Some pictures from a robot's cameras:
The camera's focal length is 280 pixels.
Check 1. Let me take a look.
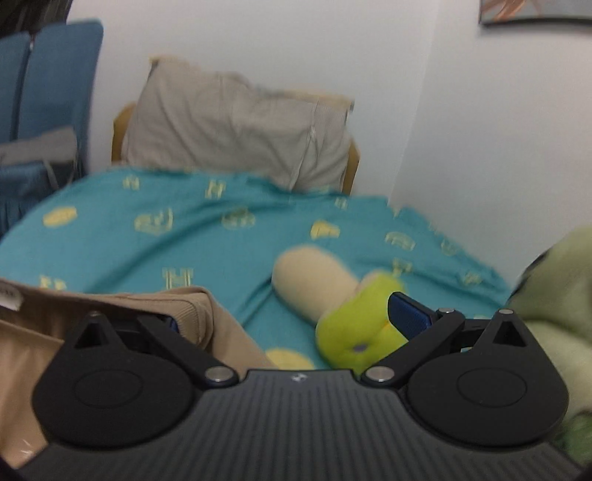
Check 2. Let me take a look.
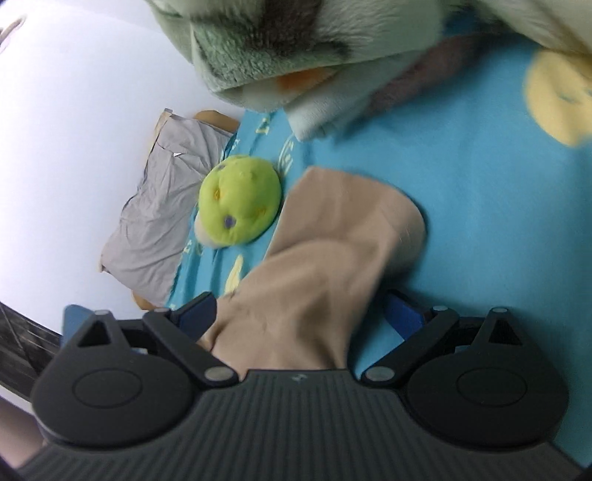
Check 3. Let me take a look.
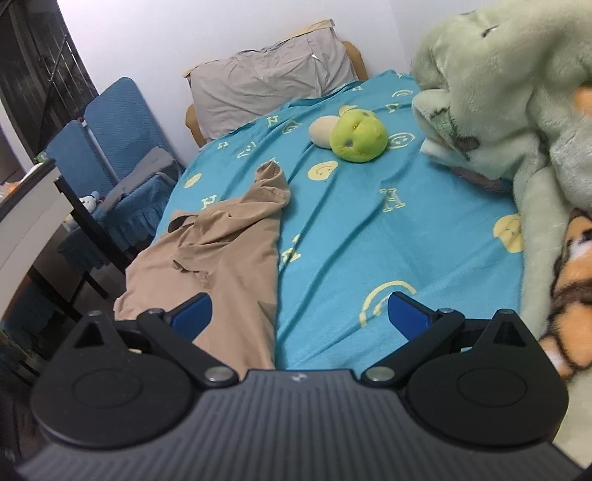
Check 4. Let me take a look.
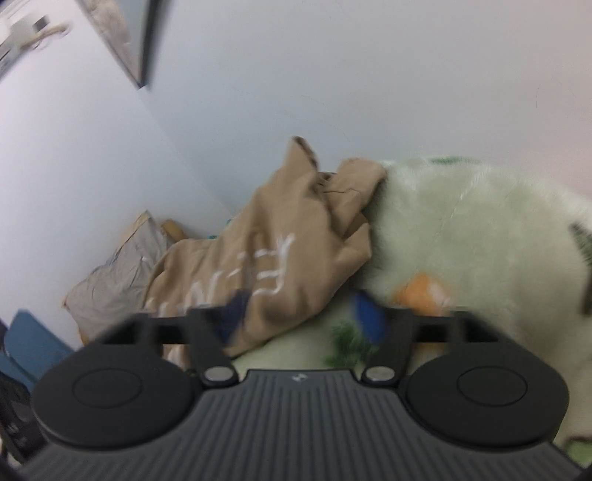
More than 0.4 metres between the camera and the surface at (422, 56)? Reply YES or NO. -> NO.
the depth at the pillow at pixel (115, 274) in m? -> 1.060 metres.
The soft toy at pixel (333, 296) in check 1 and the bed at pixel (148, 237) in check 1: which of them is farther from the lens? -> The bed.
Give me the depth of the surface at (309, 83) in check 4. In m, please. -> 0.345 metres.
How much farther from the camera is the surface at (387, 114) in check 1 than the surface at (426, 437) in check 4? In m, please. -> 0.950 metres.
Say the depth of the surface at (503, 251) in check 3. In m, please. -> 0.269 metres.
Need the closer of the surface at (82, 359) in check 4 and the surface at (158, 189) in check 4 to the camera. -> The surface at (82, 359) in check 4.
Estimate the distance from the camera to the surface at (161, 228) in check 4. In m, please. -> 1.186 metres.
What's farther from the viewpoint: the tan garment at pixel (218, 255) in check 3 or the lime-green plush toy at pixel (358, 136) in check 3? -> The lime-green plush toy.
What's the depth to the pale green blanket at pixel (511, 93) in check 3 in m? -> 0.190 metres.
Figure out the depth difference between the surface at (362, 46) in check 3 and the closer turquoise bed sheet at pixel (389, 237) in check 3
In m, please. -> 0.698 metres.
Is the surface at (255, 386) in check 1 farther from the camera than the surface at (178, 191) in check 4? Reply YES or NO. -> NO.
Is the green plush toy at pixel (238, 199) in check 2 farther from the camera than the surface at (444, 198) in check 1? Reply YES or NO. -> NO.
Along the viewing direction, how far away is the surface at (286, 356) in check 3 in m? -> 0.277 metres.
